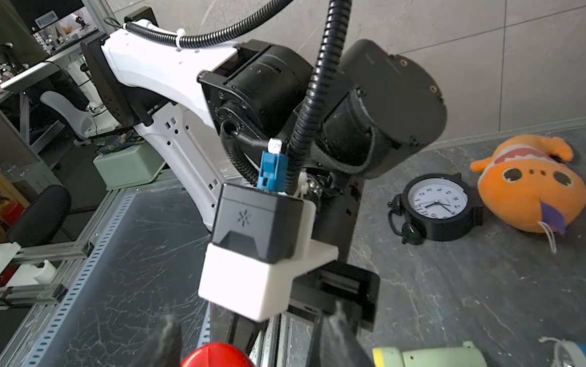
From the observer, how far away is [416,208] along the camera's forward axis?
0.591m

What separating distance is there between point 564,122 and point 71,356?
3.363ft

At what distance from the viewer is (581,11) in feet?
1.957

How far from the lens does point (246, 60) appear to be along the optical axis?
10.85 inches

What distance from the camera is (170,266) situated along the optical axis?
70.2cm

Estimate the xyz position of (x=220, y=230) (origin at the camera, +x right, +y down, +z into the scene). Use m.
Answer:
(-0.032, 0.018, 0.145)

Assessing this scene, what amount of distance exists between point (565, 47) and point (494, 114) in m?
0.154

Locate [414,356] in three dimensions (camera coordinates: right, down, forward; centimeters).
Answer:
(14.1, 18.9, 44.8)

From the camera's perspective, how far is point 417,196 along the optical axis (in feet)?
1.988

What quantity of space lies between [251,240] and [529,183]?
1.611 feet

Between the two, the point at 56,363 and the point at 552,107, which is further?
the point at 552,107

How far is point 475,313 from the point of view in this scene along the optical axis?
497 mm

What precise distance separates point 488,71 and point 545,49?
0.091m

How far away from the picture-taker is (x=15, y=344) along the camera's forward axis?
2.214 feet

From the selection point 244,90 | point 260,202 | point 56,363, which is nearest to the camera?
point 260,202

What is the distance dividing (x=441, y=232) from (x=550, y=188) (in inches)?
5.84

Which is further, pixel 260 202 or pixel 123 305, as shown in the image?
pixel 123 305

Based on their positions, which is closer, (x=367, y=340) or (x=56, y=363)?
(x=367, y=340)

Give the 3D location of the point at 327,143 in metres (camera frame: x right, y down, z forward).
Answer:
(0.020, -0.024, 0.210)

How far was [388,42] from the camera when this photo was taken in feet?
2.149

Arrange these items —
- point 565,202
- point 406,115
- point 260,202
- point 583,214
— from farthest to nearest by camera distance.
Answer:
point 583,214
point 565,202
point 406,115
point 260,202

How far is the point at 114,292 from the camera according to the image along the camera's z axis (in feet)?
2.282

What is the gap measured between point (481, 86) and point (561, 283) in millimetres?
366
